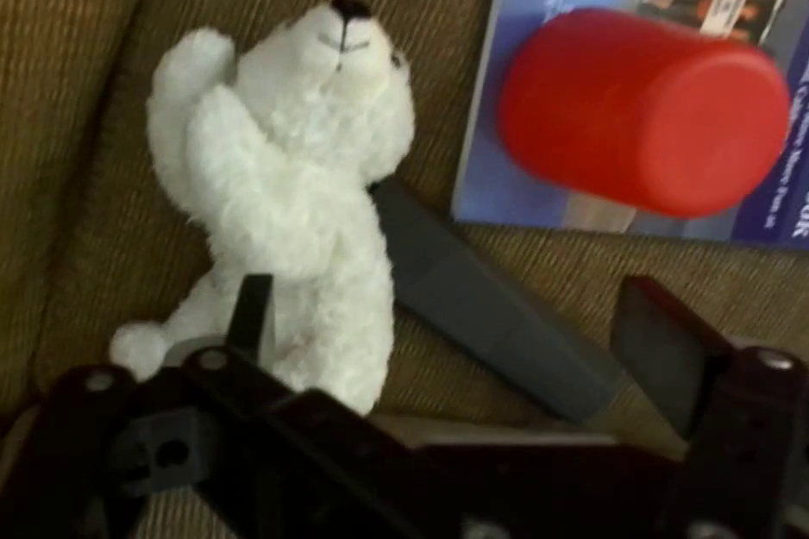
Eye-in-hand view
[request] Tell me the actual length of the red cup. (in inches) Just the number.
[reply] 4.0
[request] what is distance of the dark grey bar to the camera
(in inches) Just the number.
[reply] 11.6
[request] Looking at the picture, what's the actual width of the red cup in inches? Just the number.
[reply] 2.5
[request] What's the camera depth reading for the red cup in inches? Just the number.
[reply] 7.9
